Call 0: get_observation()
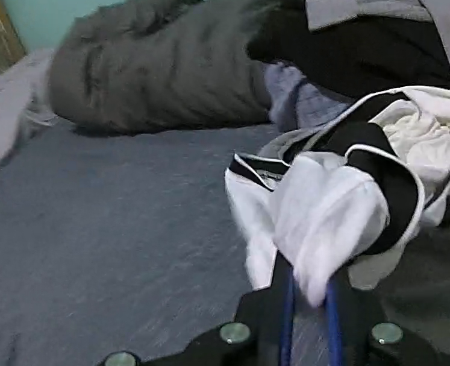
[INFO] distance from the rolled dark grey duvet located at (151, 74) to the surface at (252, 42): 9 inches
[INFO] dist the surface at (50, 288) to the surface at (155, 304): 8 inches
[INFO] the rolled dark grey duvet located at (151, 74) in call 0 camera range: 28 inches
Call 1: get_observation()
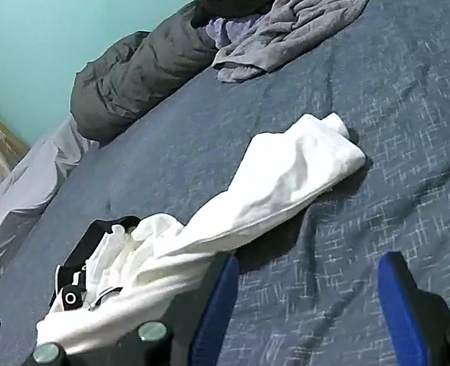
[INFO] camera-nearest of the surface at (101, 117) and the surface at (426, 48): the surface at (426, 48)
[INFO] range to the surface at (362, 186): 11 inches
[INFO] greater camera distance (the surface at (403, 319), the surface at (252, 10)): the surface at (252, 10)
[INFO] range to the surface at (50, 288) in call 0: 19 inches
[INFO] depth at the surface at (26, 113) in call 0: 42 inches
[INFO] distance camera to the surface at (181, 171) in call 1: 23 inches
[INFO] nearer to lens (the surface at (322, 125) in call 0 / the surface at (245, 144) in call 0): the surface at (322, 125) in call 0
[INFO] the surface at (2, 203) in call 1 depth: 55 inches
